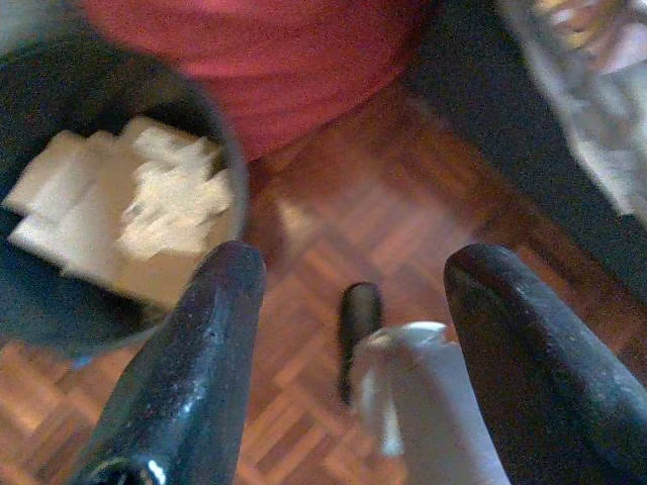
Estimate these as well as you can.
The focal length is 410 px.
What is the depth value of the parquet floor at [404, 233] (mm)? Leave out the unit. -> 663
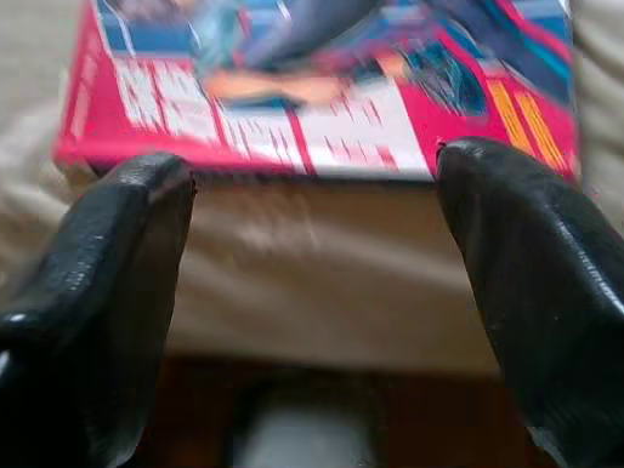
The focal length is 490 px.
What is the depth value of the book at [322, 45] (mm)? Leave out the unit. -> 193
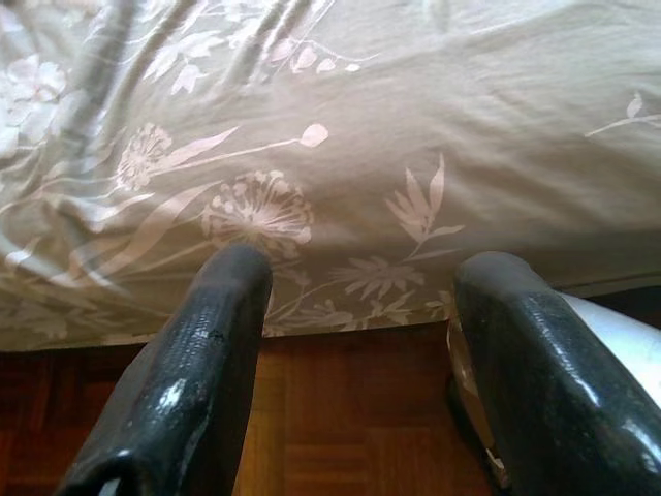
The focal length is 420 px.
What is the depth value of the wooden floor at [341, 413] (mm)? Leave out the unit. -> 667
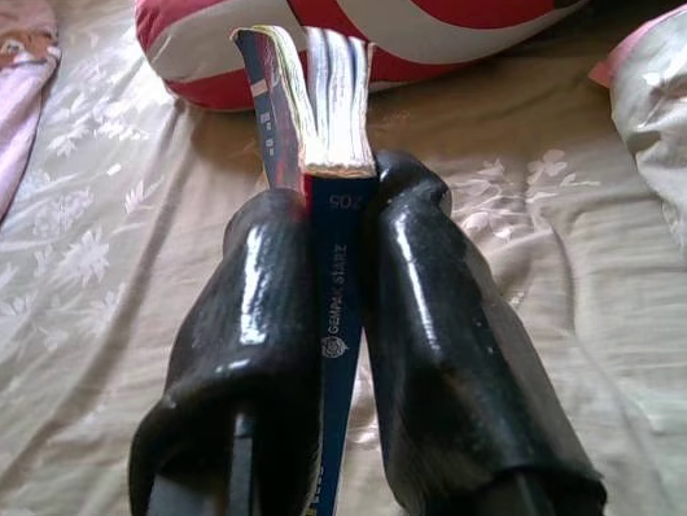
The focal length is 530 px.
What is the depth value of the book at [324, 127] (mm)? Leave out the unit. -> 86
